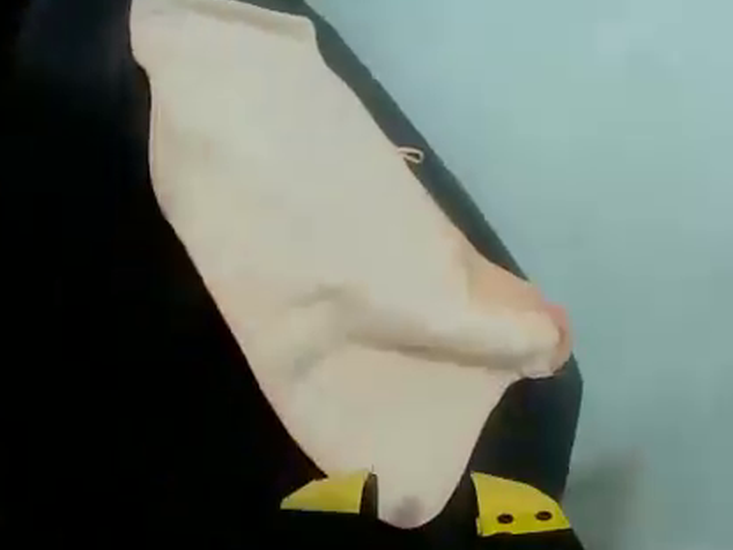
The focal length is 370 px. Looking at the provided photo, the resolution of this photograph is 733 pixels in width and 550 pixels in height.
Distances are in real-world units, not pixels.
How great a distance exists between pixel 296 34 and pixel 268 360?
1.744 ft

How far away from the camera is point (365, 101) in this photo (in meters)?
0.571

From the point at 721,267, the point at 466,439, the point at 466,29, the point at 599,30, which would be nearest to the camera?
the point at 466,439

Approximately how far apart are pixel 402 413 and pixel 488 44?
725mm

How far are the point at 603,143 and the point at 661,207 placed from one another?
0.149 m

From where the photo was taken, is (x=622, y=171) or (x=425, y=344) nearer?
(x=425, y=344)

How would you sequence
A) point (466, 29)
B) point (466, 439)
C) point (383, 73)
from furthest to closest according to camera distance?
point (383, 73) > point (466, 29) > point (466, 439)

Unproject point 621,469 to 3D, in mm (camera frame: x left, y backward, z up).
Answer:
(-481, -522, -376)

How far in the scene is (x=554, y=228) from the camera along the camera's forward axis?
588 mm

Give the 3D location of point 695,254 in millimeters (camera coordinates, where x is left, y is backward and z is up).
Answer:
(-532, -435, 47)

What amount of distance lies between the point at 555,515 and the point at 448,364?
0.178 metres

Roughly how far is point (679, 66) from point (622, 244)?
36.8cm

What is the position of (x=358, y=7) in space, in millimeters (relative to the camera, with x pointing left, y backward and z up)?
(52, -795, 699)

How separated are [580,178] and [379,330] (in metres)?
0.539

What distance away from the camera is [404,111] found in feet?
2.446

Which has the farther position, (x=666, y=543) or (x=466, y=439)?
(x=666, y=543)

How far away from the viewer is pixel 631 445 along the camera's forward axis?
1.674 ft

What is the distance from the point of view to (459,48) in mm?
657

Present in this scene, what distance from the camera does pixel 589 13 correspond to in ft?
1.602

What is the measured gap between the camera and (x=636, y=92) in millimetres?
467

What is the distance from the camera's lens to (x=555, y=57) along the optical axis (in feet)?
1.791

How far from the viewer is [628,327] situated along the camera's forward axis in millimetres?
517

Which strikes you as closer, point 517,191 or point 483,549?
point 483,549
